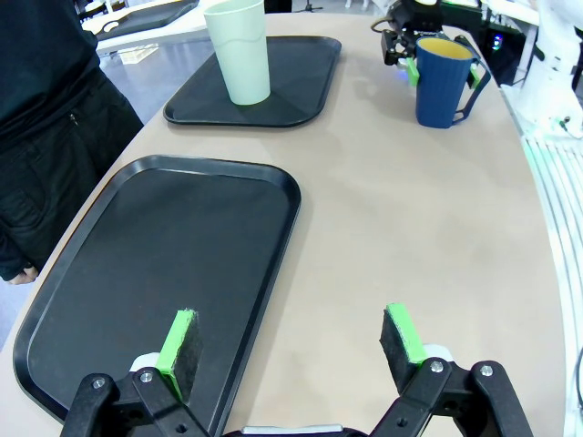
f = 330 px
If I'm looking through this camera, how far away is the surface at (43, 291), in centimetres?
30.8 cm
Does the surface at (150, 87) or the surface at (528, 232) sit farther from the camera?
The surface at (150, 87)
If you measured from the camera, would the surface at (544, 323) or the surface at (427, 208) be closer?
The surface at (544, 323)
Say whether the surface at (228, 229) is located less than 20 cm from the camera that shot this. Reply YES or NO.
NO
